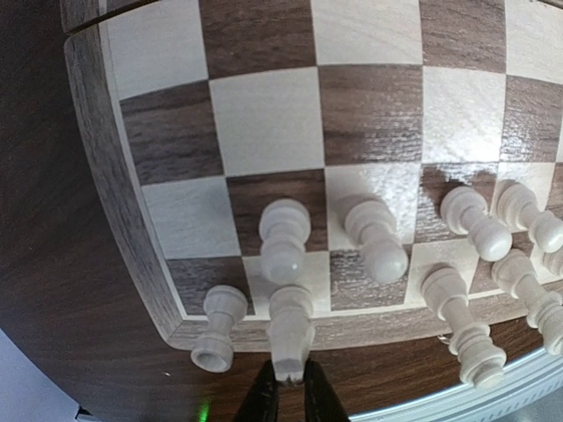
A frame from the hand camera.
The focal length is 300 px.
Question: Depth of the point at (x=239, y=84) from the viewer? Reply in plain English.
Answer: Roughly 7.6 cm.

Question: How much distance separates the camera from the board located at (x=103, y=176)? Reply in plain English.
Answer: Close to 9.0 cm.

Question: Distance, the board located at (x=103, y=176) to the pawn located at (x=283, y=236)? Reply in plain English.
Answer: Around 6.8 cm, point to point.

Question: Is the point at (x=185, y=106) or is the point at (x=375, y=325) the farther one from the camera? Reply in plain English.
Answer: The point at (x=375, y=325) is further away.

Question: Find the distance between the rook located at (x=220, y=328) and the camera. Reply in plain English.
Answer: I'd say 9.6 cm.

Question: the depth at the pawn located at (x=283, y=236)? Reply in plain English.
Answer: Looks like 7.8 cm.

Question: How far is the point at (x=523, y=358) from where the picture was taken? Reply in plain English.
Answer: Approximately 17.7 cm.

Question: Check: the point at (x=103, y=214) nearer than 7 cm to camera?
Answer: no

